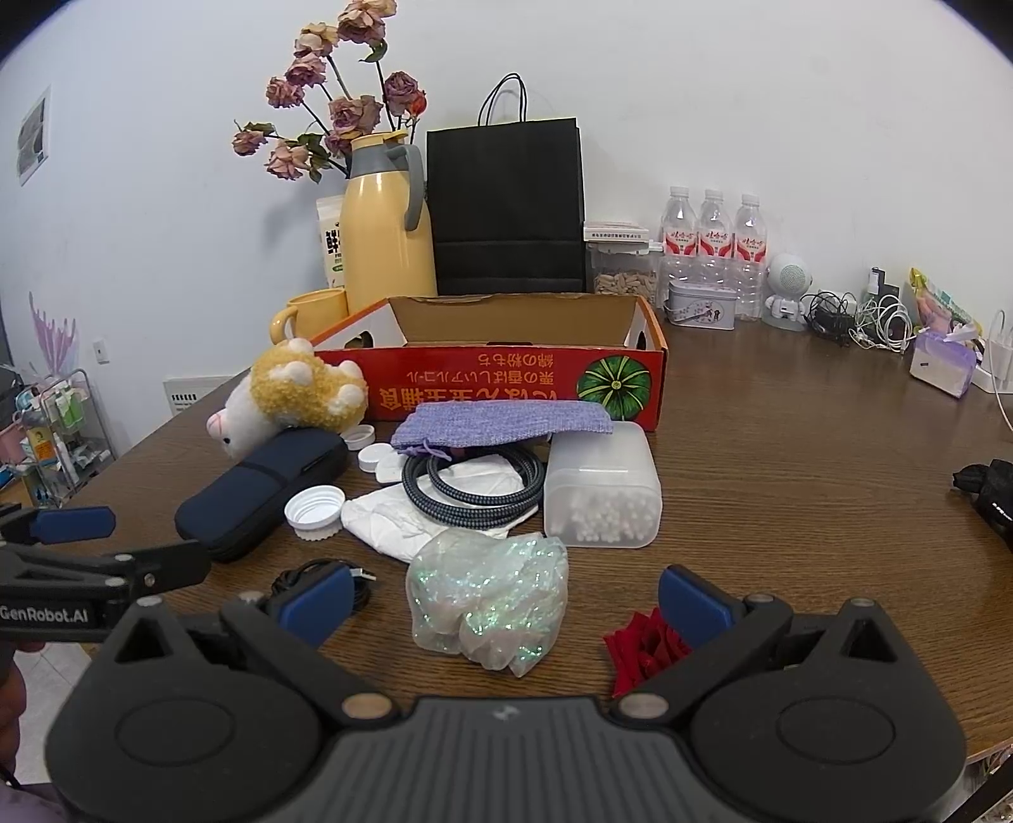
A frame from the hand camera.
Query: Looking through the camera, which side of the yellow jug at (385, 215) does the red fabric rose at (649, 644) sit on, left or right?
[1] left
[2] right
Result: [2]
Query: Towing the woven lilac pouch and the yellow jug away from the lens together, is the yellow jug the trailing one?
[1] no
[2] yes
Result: [1]
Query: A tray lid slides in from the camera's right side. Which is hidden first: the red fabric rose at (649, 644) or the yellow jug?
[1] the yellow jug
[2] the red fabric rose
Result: [2]
